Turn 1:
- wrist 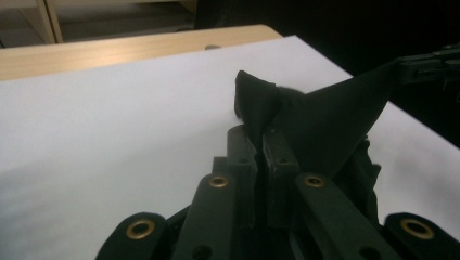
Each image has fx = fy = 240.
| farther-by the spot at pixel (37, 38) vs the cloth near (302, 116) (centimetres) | 108.6 |
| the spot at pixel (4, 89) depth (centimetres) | 26.5 |
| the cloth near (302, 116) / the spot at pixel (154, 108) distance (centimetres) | 20.2 |
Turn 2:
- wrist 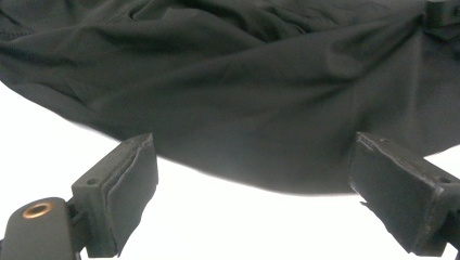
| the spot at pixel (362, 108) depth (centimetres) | 18.2 |
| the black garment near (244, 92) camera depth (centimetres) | 16.6 |
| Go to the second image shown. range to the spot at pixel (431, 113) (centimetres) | 19.3 |
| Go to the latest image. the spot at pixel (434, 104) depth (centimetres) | 19.6 |
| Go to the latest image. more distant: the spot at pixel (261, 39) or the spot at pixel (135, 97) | spot at pixel (261, 39) |
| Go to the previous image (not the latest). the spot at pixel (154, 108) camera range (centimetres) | 31.1 |
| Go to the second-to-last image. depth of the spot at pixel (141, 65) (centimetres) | 36.1 |
